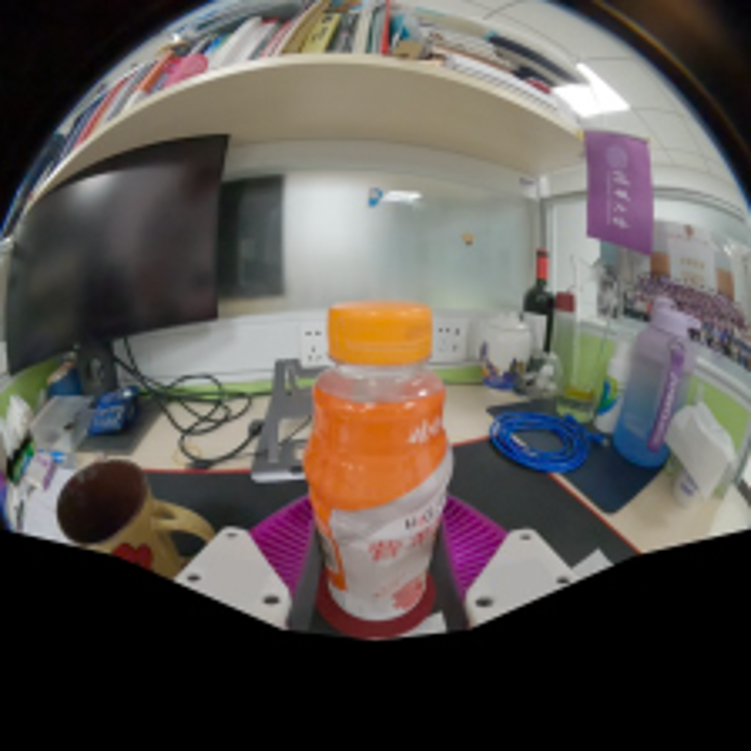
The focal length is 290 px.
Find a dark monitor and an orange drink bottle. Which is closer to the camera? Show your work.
Dark monitor: at (165, 212), depth: about 30.5 cm
Orange drink bottle: at (380, 460), depth: about 8.8 cm
Depths: 8.8 < 30.5
Answer: orange drink bottle
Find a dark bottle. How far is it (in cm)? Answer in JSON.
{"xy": [538, 303], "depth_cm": 52.2}
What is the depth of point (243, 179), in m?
0.396
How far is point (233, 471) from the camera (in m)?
0.301
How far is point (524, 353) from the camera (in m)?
0.492
